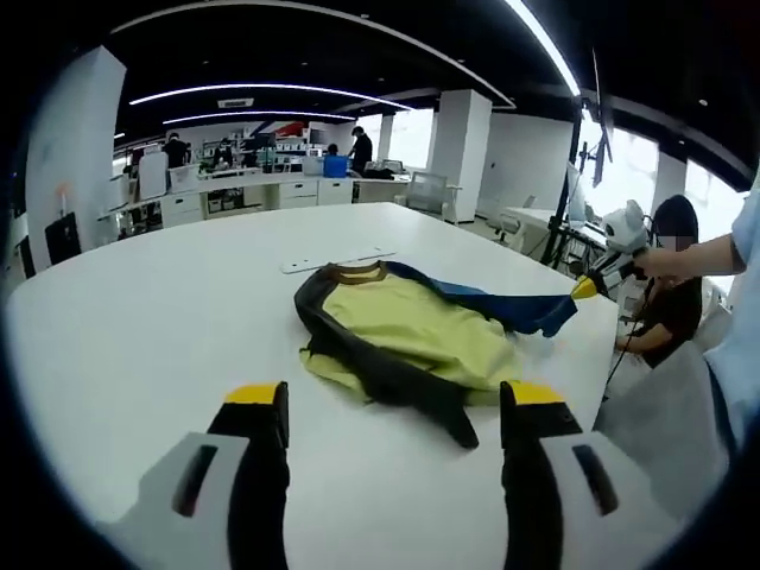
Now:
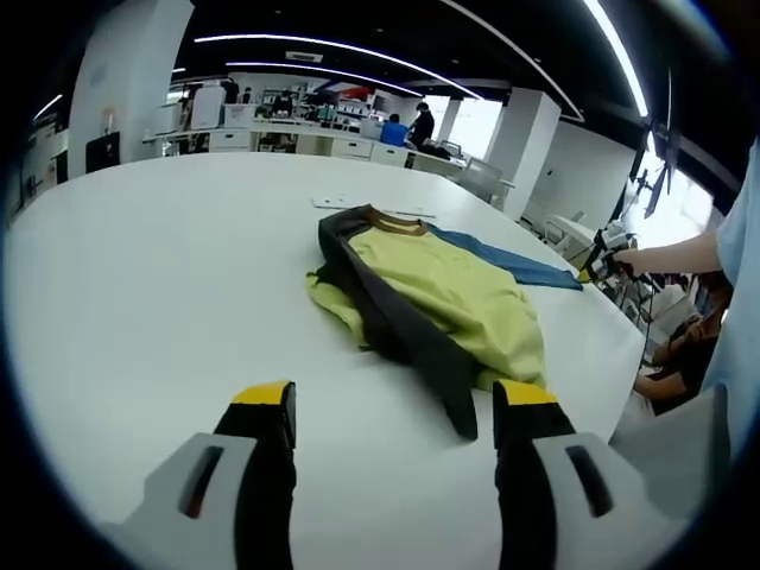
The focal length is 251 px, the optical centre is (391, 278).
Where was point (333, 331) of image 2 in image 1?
[337, 395]
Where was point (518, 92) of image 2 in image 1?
[447, 95]
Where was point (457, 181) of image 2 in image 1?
[405, 199]
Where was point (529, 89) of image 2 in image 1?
[457, 90]
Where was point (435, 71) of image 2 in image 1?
[363, 93]
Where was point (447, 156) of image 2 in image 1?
[390, 175]
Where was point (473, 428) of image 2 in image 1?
[473, 437]
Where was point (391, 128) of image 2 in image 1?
[332, 161]
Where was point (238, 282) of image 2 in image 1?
[241, 369]
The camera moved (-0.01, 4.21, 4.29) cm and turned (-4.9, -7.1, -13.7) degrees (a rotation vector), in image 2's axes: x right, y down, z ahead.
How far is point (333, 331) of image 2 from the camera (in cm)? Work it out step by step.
Same point in image 1: (337, 395)
Lens distortion: too large to triangulate
Depth: about 23.2 cm
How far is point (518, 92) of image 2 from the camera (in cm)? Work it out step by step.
Same point in image 1: (447, 95)
Lens distortion: too large to triangulate
Depth: about 320.2 cm
